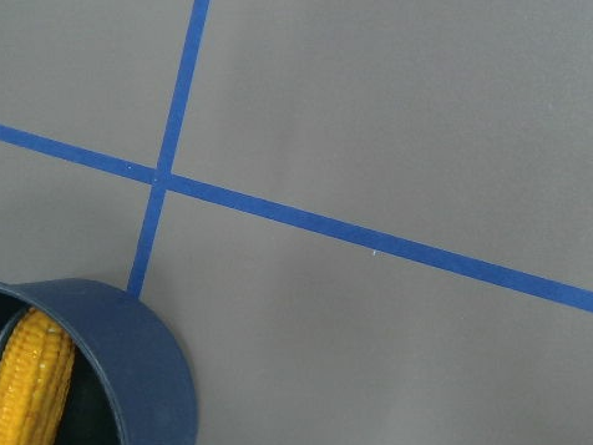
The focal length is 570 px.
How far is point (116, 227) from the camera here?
1.179ft

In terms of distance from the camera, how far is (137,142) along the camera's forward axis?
1.167 feet

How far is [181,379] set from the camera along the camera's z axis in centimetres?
32.6

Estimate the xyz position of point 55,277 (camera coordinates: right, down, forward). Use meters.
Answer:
(-0.154, 0.035, 0.372)

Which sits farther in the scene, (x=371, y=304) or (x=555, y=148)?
(x=371, y=304)

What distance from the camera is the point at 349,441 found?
1.035 feet

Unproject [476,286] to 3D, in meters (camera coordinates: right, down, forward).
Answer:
(0.094, 0.033, 0.298)

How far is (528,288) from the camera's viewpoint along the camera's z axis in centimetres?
29.0

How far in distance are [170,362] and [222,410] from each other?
0.147ft

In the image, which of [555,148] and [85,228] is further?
[85,228]

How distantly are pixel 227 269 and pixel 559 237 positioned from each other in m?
0.182

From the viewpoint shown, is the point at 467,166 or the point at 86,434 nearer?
the point at 467,166

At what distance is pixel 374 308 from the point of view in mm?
313

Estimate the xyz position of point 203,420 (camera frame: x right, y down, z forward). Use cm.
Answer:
(-5.5, 11.8, 34.0)

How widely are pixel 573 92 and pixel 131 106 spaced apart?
25.0 cm

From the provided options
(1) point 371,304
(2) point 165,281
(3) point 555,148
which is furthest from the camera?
(2) point 165,281

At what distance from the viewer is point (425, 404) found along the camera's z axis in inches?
11.97

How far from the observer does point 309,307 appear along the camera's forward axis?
323mm

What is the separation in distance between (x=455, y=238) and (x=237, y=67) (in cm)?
15.7

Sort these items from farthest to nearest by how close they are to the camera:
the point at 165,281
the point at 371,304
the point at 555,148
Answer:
the point at 165,281 > the point at 371,304 > the point at 555,148

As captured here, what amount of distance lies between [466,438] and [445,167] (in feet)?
0.472

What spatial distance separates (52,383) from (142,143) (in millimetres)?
150

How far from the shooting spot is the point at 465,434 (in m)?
0.298
